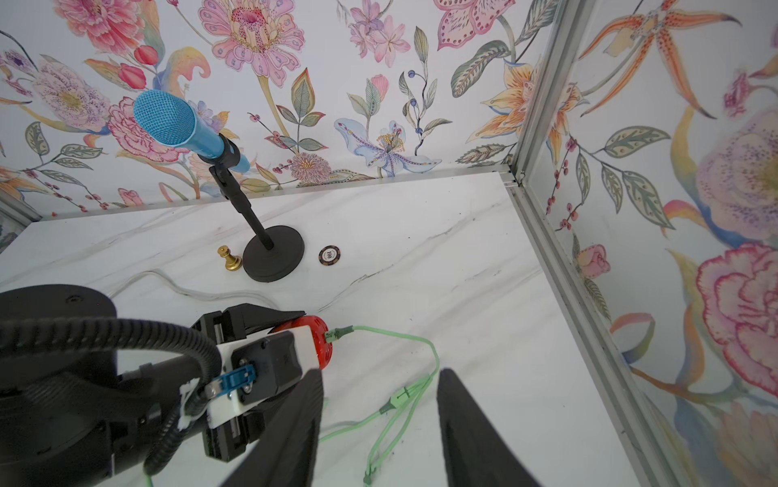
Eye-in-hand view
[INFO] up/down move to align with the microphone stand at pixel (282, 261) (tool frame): Down: 7 inches.
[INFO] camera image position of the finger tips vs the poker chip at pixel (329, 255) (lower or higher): Lower.
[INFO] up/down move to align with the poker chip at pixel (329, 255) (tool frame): Down: 7 inches.
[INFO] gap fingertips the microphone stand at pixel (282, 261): 17 inches.
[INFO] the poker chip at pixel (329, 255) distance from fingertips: 16 inches.
